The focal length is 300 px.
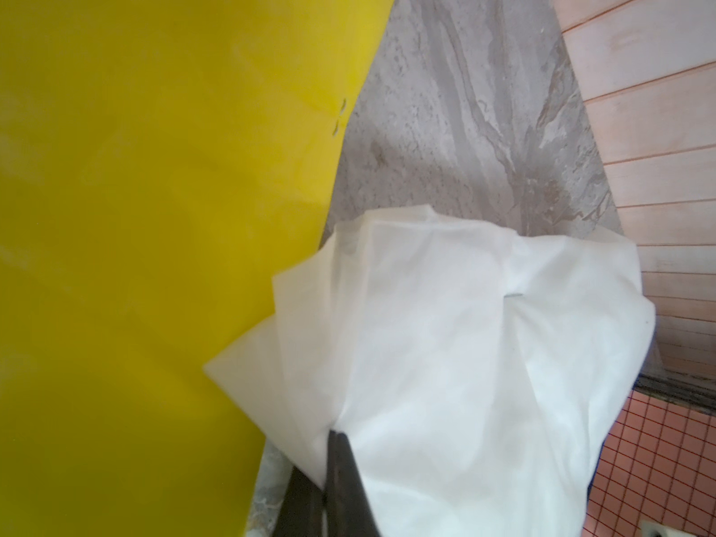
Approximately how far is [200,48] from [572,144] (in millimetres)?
258

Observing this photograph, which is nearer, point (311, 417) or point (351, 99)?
point (311, 417)

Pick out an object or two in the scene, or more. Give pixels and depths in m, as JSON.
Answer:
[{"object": "yellow sheet", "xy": [87, 233], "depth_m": 0.065}, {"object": "white raincoat", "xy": [459, 348], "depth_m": 0.135}]

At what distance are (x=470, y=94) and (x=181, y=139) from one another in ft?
0.459

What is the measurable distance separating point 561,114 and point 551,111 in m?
0.016

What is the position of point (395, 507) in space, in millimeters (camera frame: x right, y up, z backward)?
(13, -82, -111)

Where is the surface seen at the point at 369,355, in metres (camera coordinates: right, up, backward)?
(0.003, -0.029, -0.108)

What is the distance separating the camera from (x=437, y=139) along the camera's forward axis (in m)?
0.146

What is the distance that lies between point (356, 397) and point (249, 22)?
11.2cm

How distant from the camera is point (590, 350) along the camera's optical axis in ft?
0.687

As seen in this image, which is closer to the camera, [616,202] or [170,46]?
[170,46]

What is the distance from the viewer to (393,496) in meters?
0.110

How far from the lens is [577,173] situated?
0.253 metres

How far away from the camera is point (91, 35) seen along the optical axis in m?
0.062

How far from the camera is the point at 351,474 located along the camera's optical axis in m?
0.073

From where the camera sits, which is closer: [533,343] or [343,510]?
[343,510]

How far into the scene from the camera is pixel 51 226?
0.200 ft

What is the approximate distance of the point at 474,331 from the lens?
0.142m
